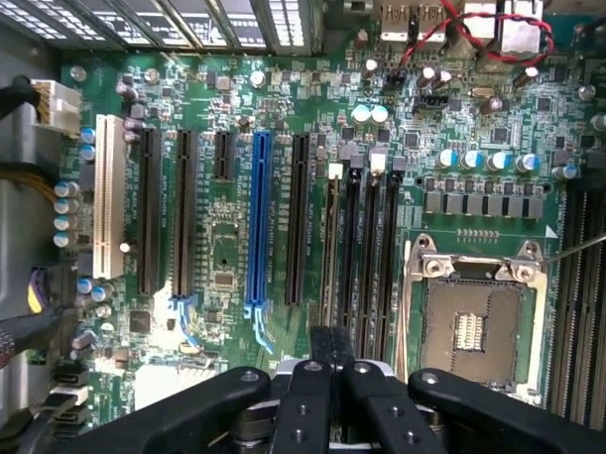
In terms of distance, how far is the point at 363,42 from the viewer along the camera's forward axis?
0.644ft

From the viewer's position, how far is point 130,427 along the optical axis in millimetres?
81

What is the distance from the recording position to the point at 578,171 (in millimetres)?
203

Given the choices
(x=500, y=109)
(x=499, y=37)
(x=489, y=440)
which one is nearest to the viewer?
(x=489, y=440)

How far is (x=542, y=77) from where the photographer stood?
0.20m

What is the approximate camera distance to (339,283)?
210mm

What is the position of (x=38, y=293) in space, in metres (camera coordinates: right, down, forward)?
(-0.126, 0.032, 0.182)

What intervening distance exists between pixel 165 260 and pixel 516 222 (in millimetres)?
190

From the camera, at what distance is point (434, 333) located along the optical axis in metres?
0.21

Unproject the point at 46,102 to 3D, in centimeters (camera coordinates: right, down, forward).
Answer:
(-12.5, -6.1, 18.7)

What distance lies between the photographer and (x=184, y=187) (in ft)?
0.68

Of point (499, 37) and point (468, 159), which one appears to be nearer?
point (499, 37)

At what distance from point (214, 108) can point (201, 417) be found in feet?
0.54

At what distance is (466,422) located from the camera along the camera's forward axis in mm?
96

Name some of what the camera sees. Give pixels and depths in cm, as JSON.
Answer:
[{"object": "square processor socket", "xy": [473, 327], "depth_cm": 20.9}, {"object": "blue socket", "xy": [259, 224], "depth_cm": 20.6}]

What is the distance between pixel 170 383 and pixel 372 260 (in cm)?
13.0

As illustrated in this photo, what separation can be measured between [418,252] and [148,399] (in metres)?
0.17

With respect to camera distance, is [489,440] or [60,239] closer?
[489,440]
